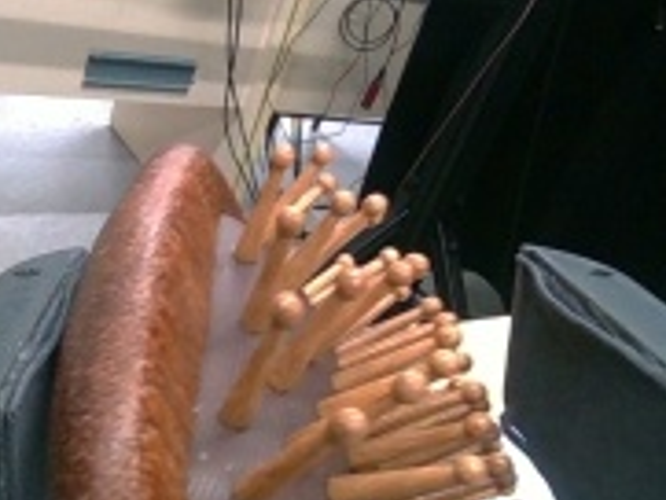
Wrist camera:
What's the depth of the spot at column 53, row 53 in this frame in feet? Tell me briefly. Estimated at 4.2ft.
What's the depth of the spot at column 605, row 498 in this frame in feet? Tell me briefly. Estimated at 0.3ft.
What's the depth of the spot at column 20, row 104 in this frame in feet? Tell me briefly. Estimated at 6.4ft.
